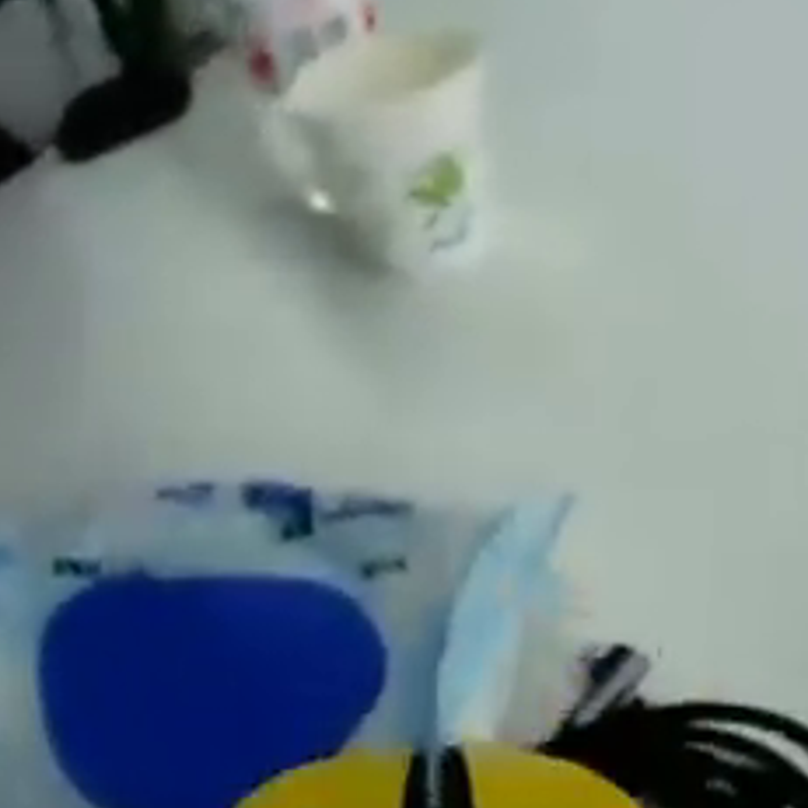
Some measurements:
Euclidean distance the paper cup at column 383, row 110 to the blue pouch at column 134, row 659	18.0 cm
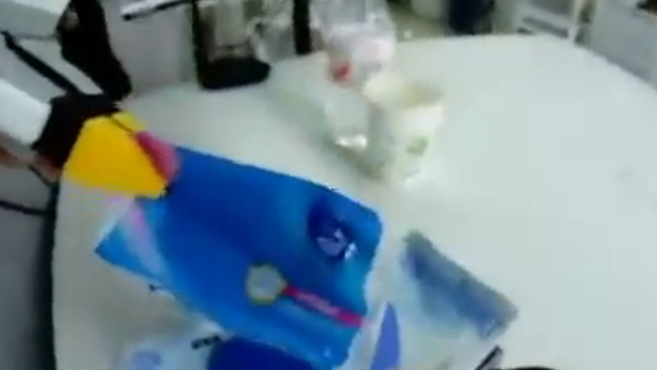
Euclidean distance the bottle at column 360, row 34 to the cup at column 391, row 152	10.2 cm
